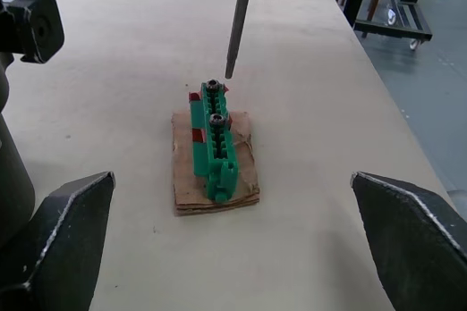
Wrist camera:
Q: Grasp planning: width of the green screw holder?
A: That'd be about 1.3 cm.
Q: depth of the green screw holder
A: The depth is 10.5 cm.
